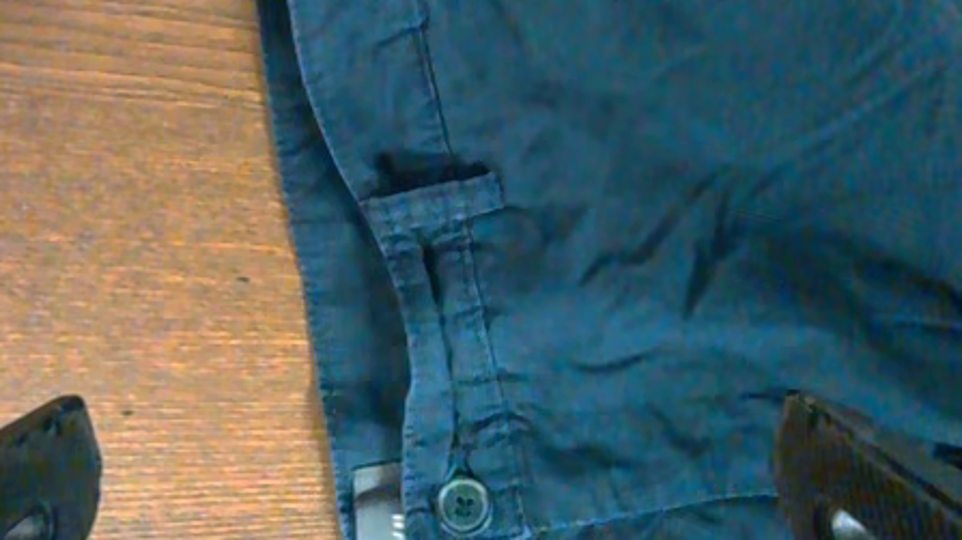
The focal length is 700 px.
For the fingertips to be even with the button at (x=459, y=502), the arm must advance 8.1 cm.
